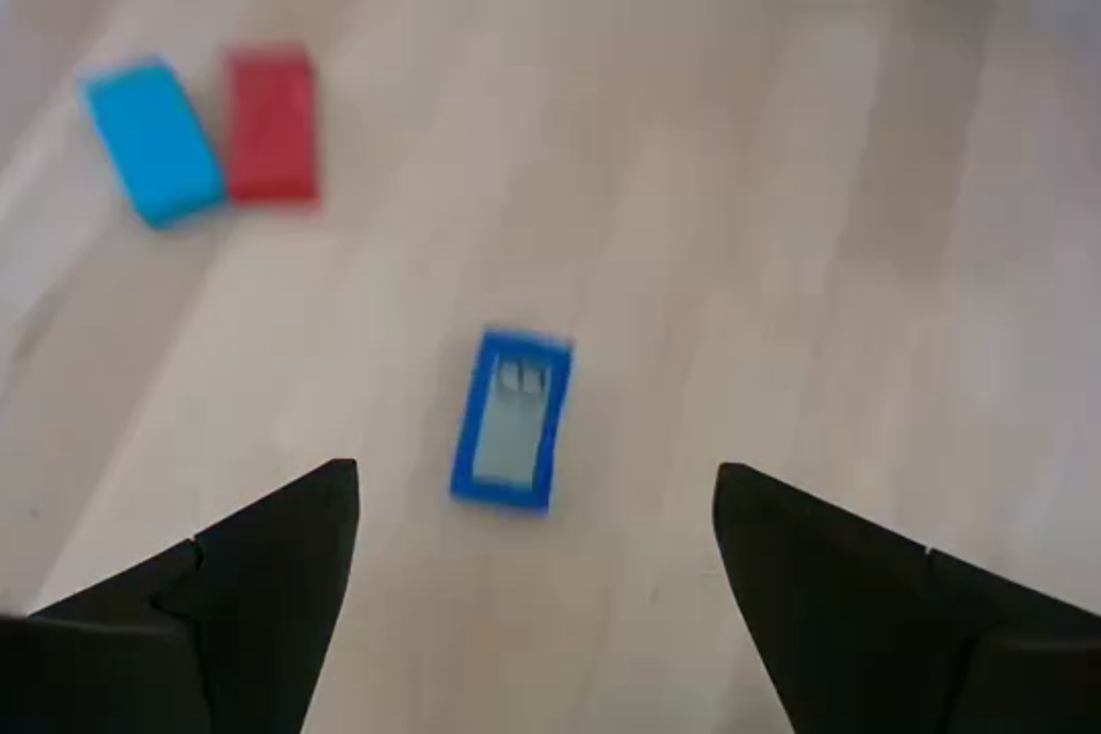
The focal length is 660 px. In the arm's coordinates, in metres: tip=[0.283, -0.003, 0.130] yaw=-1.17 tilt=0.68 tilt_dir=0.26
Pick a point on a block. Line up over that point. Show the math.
Block: at (143, 113)
Going straight down, the gripper lands at: (459, 547)
Gap right in the picture ≈ -0.128 m
Gap up in the picture ≈ 0.162 m
Picture right, in the arm's axes = (cos(yaw), sin(yaw)) = (cos(-1.17), sin(-1.17)) = (0.390, -0.921)
Picture up, in the arm's axes = (-sin(yaw), cos(yaw)) = (0.921, 0.390)
Move = gap right * picture right + gap up * picture up = -0.128 * (0.390, -0.921) + 0.162 * (0.921, 0.390) = (0.099, 0.181) m
Goal = tip + move = (0.283, -0.003) + (0.099, 0.181) = (0.382, 0.178) m
Length of the move = sqrt(0.099^2 + 0.181^2) = 0.206 m
Lined up before the move (within 0.02 m)? 0.206 >= 0.02, so no
